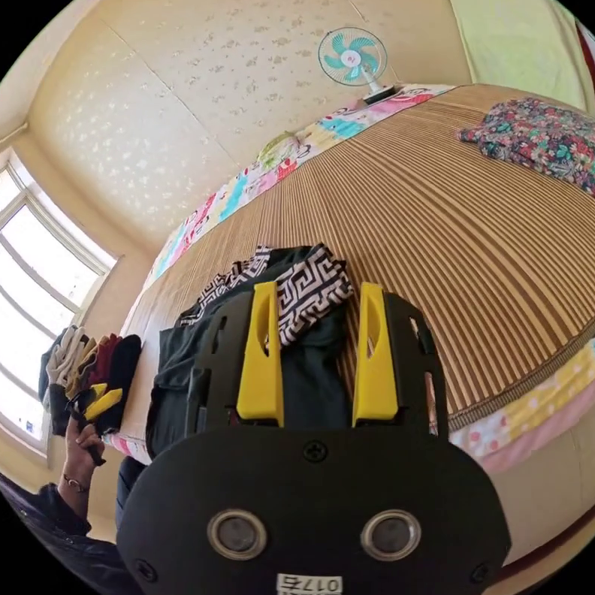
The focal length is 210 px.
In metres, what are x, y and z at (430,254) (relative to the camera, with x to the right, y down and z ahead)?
(0.205, -0.066, 0.278)

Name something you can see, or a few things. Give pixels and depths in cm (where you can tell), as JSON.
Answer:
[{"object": "floral cushion", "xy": [585, 154]}, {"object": "bright patchwork sheet", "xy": [555, 386]}, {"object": "window", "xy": [7, 296]}, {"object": "wide bed", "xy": [480, 221], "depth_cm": 24.3}]

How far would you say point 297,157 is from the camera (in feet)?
3.31

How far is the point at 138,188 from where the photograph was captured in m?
1.65

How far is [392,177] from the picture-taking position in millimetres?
432

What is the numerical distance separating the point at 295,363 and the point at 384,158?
601 mm

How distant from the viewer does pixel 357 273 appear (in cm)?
34.5

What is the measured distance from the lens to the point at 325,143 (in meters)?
0.89

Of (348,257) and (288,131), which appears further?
(288,131)

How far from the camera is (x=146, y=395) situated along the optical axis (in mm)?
578

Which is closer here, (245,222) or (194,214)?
(245,222)

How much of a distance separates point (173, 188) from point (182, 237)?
2.110 ft

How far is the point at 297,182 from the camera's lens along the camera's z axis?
0.75m

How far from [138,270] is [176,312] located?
6.408 ft

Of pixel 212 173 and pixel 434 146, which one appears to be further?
pixel 212 173

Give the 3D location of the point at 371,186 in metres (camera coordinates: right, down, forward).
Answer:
(0.184, -0.280, 0.463)

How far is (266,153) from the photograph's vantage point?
1.27m

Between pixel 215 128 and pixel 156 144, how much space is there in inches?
24.00
